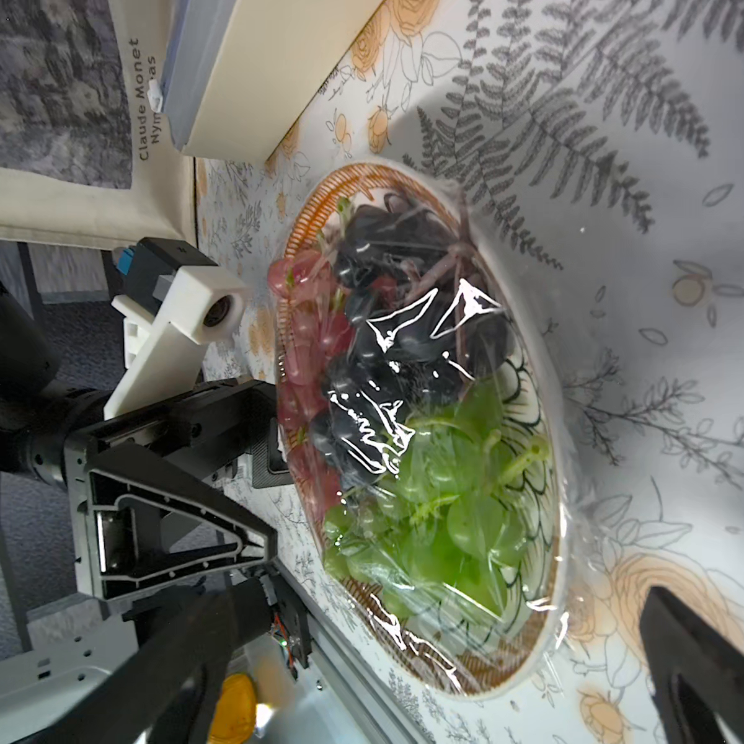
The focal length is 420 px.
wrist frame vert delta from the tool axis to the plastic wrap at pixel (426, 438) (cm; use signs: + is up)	1
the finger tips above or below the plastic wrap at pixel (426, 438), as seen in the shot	below
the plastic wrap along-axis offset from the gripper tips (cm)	5
